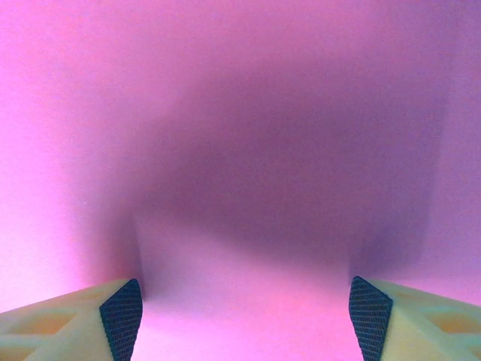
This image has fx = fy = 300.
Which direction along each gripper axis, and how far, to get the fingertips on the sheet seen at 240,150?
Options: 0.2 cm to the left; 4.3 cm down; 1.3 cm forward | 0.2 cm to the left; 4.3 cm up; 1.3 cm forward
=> 0.2 cm to the left; 4.3 cm up; 1.3 cm forward
